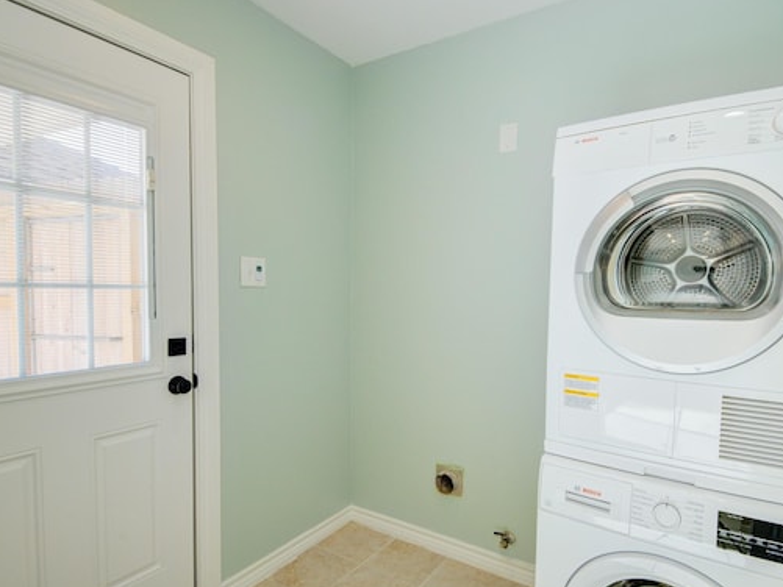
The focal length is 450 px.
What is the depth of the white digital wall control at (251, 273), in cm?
181.2
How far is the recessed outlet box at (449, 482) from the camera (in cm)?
209.8
